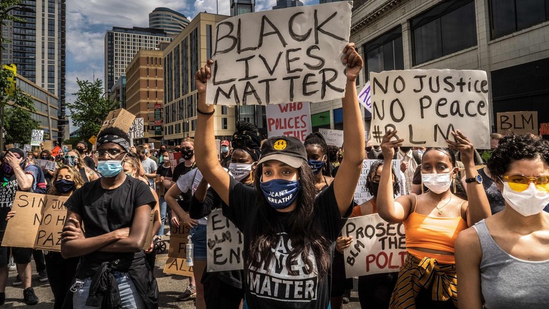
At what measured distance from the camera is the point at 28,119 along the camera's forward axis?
18.2 m

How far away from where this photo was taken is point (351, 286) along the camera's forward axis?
13.2 ft

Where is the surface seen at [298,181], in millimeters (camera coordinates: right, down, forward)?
(146, 162, 2262)

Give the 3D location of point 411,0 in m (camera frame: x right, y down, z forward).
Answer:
(7.13, -7.99, 19.64)

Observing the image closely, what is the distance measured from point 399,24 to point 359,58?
2085cm

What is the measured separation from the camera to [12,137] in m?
51.4

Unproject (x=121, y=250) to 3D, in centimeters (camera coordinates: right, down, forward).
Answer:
(-115, 72, 283)

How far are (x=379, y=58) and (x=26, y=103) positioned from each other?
1872cm

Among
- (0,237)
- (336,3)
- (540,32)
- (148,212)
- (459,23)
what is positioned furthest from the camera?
(459,23)

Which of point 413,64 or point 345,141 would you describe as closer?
point 345,141

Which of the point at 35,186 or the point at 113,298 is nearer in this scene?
the point at 113,298

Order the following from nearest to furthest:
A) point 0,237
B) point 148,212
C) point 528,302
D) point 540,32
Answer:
1. point 528,302
2. point 148,212
3. point 0,237
4. point 540,32

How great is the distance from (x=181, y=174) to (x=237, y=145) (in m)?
2.50

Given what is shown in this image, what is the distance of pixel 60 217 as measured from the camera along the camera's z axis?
429cm

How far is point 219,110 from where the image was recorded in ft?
202

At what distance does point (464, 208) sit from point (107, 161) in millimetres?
2828

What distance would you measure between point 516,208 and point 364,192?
3.29 m

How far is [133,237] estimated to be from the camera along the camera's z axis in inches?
113

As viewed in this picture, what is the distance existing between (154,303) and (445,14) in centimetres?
1865

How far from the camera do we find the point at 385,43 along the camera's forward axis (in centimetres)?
2262

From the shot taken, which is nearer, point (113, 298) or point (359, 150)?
point (359, 150)

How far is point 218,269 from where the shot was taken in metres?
3.11

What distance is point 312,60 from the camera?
247cm
